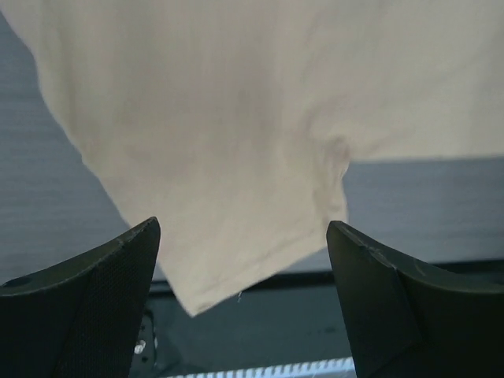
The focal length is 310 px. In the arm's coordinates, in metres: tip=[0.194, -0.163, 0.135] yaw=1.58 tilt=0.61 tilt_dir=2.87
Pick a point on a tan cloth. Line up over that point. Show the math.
Tan cloth: at (219, 116)
Spot straight below the gripper: (218, 170)
Gap right in the image ≈ 0.001 m
Gap up in the image ≈ 0.046 m
Image right, in the arm's axes = (cos(yaw), sin(yaw)) = (cos(1.58), sin(1.58)) = (-0.009, 1.000)
Image up, in the arm's axes = (-sin(yaw), cos(yaw)) = (-1.000, -0.009)
Move = gap right × image right + gap up × image up = 0.001 × (-0.009, 1.000) + 0.046 × (-1.000, -0.009) = (-0.046, 0.001) m
New position = tip + move = (0.194, -0.163) + (-0.046, 0.001) = (0.148, -0.162) m
Length of the move = √((-0.046)² + 0.001²) = 0.046 m
Lined up before moving (within 0.02 m)? 0.046 ≥ 0.02, so no
